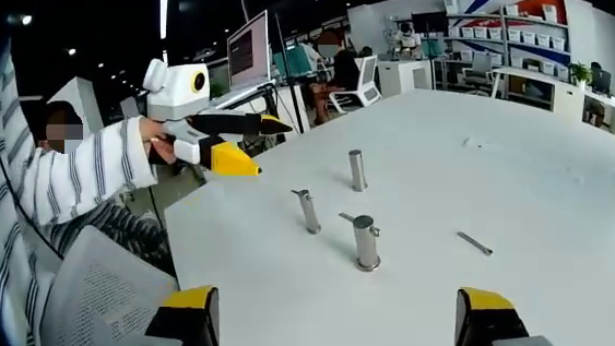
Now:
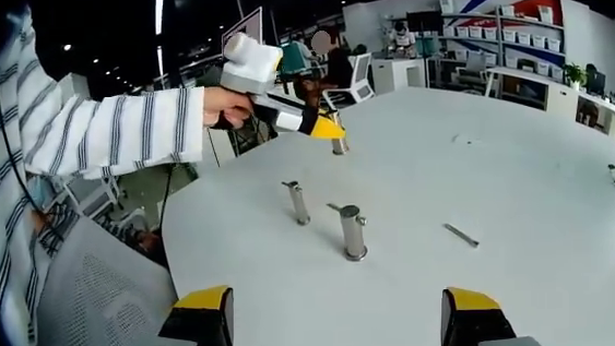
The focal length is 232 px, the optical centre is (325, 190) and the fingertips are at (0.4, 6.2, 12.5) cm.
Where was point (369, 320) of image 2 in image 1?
[382, 332]
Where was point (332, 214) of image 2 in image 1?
[345, 224]
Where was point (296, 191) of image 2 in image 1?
[307, 200]
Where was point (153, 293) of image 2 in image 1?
[159, 299]
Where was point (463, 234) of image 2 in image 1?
[477, 242]
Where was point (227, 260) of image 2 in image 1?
[235, 269]
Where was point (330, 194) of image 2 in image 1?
[341, 203]
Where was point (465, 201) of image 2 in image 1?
[477, 208]
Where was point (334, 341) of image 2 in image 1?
out of view
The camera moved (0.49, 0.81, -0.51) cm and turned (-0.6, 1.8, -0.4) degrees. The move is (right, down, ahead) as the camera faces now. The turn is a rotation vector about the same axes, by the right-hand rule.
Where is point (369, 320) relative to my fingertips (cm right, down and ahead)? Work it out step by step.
In image 1: (382, 332)
Lens distortion: too large to triangulate
Depth ~ 18.6 cm
Right of the camera ~ 4.0 cm
Down from the camera ~ 11.9 cm
From the fingertips = (right, down, depth) - fingertips = (4.0, 11.9, 18.6) - (0.4, 6.2, 12.5) = (3.6, 5.7, 6.1) cm
Between the fingers? no
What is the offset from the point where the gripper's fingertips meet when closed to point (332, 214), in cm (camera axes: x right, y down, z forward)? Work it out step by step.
In image 1: (345, 224)
Lens distortion: small
Without the rotation = (345, 224) rotated by (0.6, -1.8, 0.4) degrees = (337, 222)
Parallax in y = 222 - 214 = 8 px, too small to triangulate
Depth ~ 32.7 cm
Right of the camera = (x - centre x) * depth / focal length = (332 - 325) * 32.7 / 232 = 1.0 cm
Down from the camera = (y - centre y) * depth / focal length = (214 - 190) * 32.7 / 232 = 3.4 cm
From the fingertips = (right, down, depth) - fingertips = (1.0, 3.4, 32.7) - (0.4, 6.2, 12.5) = (0.6, -2.8, 20.2) cm
Between the fingers? no
